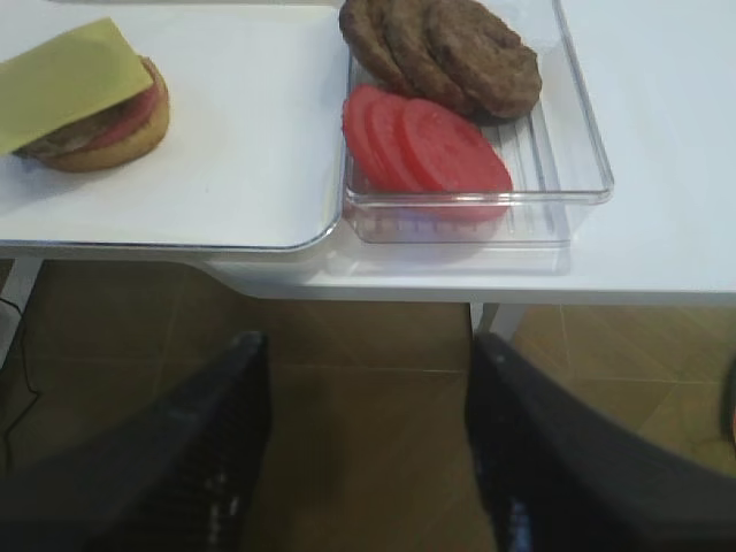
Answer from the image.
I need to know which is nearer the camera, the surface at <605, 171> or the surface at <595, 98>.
surface at <605, 171>
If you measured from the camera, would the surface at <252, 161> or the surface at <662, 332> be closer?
surface at <252, 161>
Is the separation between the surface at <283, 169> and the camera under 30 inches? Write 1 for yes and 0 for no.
1
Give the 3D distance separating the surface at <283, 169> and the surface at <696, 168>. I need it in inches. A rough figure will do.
10
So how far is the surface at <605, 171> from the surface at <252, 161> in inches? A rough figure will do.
8
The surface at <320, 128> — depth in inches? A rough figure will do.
14
